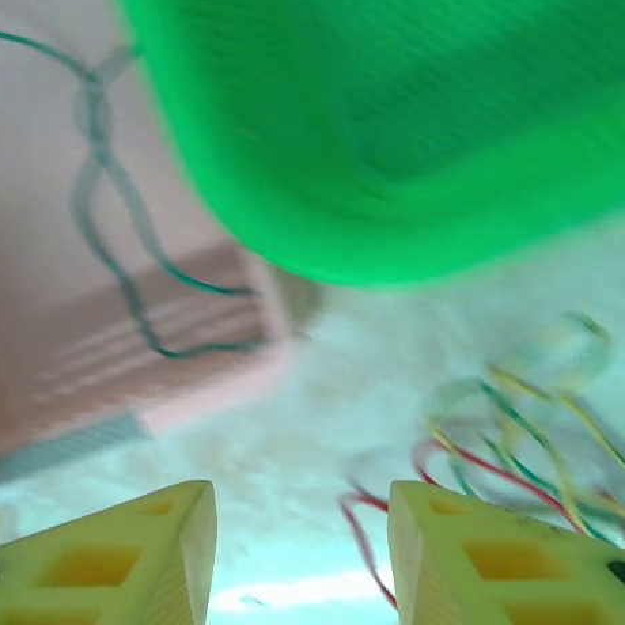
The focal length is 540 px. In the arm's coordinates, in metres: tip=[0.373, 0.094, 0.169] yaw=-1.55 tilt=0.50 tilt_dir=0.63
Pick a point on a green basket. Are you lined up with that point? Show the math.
Green basket: at (385, 128)
Spot straight below the gripper: (402, 366)
Gap right in the image ≈ -0.008 m
Gap up in the image ≈ 0.107 m
Image right, in the arm's axes = (cos(yaw), sin(yaw)) = (cos(-1.55), sin(-1.55)) = (0.021, -1.000)
Image up, in the arm's axes = (-sin(yaw), cos(yaw)) = (1.000, 0.021)
Move = gap right * image right + gap up * image up = -0.008 * (0.021, -1.000) + 0.107 * (1.000, 0.021) = (0.107, 0.010) m
Target = tip + move = (0.373, 0.094) + (0.107, 0.010) = (0.480, 0.104) m
Distance to move = sqrt(0.107^2 + 0.010^2) = 0.107 m
Lined up (within 0.02 m)? 0.107 >= 0.02, so no
